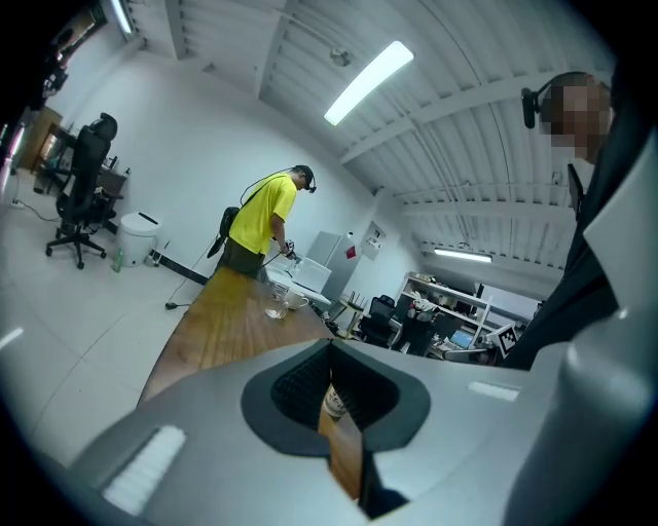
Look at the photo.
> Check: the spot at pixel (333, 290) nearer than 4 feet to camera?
No
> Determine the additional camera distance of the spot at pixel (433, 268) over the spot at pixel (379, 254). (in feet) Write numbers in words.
Three feet
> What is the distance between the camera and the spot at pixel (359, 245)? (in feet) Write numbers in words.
Eight feet
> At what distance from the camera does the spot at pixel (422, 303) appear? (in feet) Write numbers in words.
Six feet
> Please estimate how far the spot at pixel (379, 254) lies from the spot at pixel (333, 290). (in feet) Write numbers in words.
Four feet
